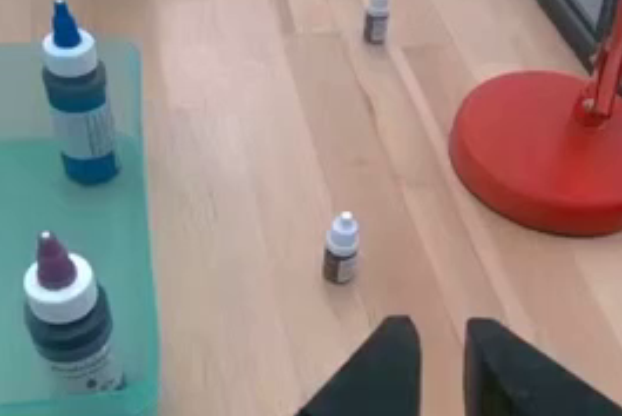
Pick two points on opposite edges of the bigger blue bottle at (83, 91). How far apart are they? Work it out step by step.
Real span ≈ 3.1 cm
Edges: (48, 97), (104, 88)
Apparent span = √((104 - 48)² + (97 - 88)²) = 57 px
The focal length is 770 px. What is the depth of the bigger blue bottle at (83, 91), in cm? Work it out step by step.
Depth = focal length · real span / apparent span = 770 · 3.1 / 57 = 41.9 cm
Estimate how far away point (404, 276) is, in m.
0.455
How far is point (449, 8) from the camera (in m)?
0.669
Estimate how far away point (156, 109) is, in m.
0.535
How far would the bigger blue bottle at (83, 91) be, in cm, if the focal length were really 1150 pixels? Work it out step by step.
Depth = focal length · real span / apparent span = 1150 · 3.1 / 57 = 62.5 cm
